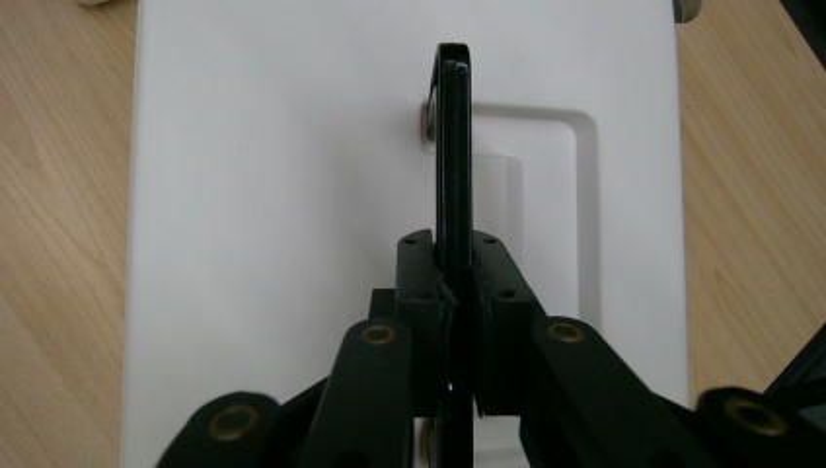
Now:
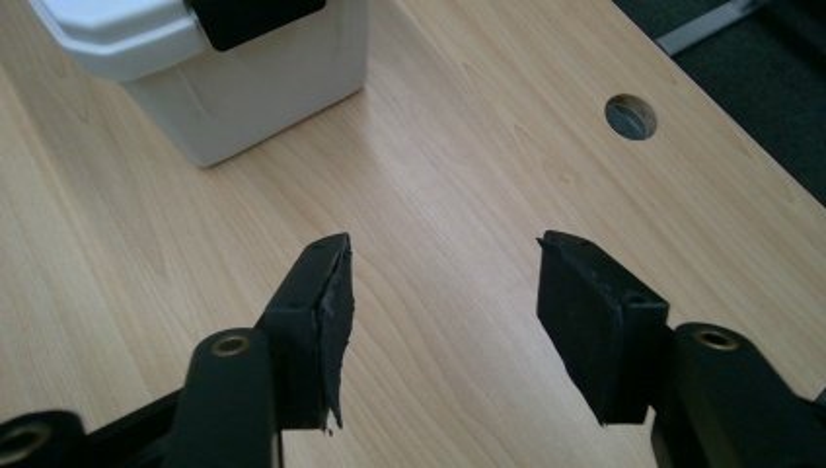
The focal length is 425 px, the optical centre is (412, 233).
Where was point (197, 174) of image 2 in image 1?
[79, 18]
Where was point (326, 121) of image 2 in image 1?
out of view
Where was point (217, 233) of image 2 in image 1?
[120, 111]
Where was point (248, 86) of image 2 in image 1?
out of view
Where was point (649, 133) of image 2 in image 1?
[691, 15]
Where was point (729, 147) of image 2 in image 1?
[777, 39]
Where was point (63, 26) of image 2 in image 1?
out of view
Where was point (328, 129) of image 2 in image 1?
out of view
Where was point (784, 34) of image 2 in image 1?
out of view
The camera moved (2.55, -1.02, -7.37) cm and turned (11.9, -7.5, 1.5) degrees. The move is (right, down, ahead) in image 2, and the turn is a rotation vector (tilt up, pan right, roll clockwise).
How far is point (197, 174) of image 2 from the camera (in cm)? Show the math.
Same point in image 1: (79, 18)
Lens distortion: small
Without the rotation = (79, 18) rotated by (-11.9, 7.5, -1.5) degrees = (177, 139)
Parallax in y = 139 − 174 = -35 px
Pixels from centre = 139 − 233 = -94 px
Depth = (focal length × move down − pixels from centre × move ahead) / parallax = (425 × (-1.02) − (-94) × (-7.37)) / (-35) = (-433.5 − 692.78) / (-35) = -1126.28 / (-35) = 32.2 cm
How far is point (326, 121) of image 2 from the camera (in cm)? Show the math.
Same point in image 1: out of view, so can't triangulate
Estimated depth ≈ 34.3 cm
